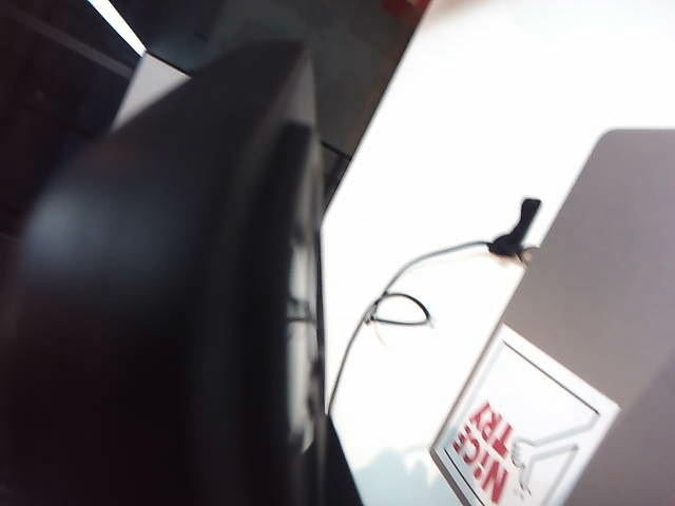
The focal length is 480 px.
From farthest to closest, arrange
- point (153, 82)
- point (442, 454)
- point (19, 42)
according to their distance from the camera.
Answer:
point (19, 42), point (153, 82), point (442, 454)

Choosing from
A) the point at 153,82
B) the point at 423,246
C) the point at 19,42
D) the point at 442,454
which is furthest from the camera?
the point at 19,42

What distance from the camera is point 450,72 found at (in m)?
0.591

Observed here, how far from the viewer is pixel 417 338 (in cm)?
41.3

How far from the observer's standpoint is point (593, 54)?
0.359m

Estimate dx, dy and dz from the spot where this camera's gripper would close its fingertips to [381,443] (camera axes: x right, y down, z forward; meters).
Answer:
(0.040, 0.122, 0.302)

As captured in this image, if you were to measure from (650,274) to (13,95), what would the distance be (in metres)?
3.748

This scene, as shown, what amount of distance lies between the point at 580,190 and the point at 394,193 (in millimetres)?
318

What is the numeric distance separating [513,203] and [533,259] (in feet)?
0.286

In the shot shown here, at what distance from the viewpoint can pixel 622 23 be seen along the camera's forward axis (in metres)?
0.343

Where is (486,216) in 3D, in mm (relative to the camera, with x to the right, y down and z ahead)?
(118, -29, 395)

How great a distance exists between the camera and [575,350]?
0.793ft

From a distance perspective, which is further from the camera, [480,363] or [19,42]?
[19,42]

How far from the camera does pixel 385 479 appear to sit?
0.372 metres

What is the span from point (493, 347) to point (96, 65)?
354.8 centimetres

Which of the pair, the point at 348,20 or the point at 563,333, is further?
the point at 348,20

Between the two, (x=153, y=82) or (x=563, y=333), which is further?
(x=153, y=82)

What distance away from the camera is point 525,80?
1.406 feet

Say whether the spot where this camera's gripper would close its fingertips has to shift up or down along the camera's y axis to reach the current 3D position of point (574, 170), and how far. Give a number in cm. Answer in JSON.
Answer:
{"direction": "up", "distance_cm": 9.2}

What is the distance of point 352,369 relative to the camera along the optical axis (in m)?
0.498

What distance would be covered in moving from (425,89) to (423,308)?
0.351 m

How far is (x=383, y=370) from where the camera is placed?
0.442 m

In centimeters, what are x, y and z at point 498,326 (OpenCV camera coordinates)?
(9.6, 4.7, 29.8)

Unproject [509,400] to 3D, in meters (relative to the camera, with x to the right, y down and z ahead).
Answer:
(0.092, 0.082, 0.266)

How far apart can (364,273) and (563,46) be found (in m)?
0.305

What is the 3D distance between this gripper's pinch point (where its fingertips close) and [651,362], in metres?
0.178

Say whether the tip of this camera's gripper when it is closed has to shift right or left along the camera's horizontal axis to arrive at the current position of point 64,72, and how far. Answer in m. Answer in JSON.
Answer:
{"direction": "left", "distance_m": 1.788}
